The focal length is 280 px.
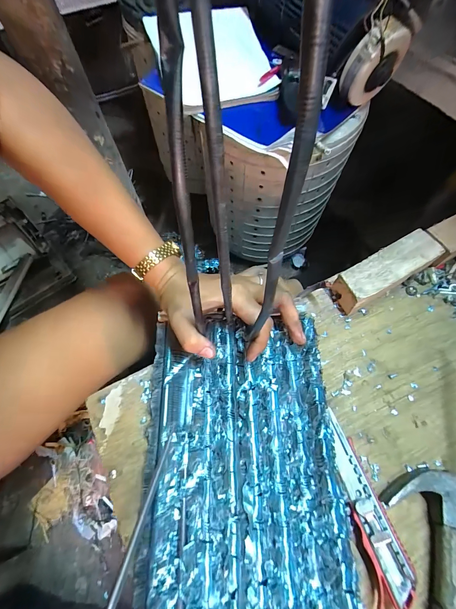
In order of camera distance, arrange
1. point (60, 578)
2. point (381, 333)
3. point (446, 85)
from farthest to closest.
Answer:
1. point (60, 578)
2. point (446, 85)
3. point (381, 333)

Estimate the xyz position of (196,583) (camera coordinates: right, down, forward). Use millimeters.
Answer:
(-24, 210, 208)

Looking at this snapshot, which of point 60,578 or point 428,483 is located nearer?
point 428,483

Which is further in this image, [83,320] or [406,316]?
[83,320]

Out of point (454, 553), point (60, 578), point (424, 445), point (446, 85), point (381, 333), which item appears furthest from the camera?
point (60, 578)

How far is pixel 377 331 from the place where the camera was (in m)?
0.305

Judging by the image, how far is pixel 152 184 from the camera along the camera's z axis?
109.8 centimetres

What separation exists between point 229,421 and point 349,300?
0.177 metres

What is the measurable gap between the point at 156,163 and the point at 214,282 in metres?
0.934

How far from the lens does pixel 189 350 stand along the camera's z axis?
23.7cm

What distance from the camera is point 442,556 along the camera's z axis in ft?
0.702

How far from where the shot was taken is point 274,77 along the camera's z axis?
39.6 cm

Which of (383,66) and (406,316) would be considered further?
(383,66)

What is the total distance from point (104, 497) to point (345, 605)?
0.460m

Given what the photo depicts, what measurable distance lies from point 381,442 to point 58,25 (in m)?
0.527

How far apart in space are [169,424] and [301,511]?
13.0cm

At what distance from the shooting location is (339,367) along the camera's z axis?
29.3cm

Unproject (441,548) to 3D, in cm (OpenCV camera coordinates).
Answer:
(16.7, 19.1, 21.6)

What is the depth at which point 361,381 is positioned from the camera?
0.285 meters

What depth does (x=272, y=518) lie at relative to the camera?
0.222 m

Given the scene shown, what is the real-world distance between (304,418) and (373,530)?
3.75 inches

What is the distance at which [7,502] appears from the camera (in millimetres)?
541

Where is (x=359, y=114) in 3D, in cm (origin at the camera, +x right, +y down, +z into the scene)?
(19.9, -28.6, 41.7)
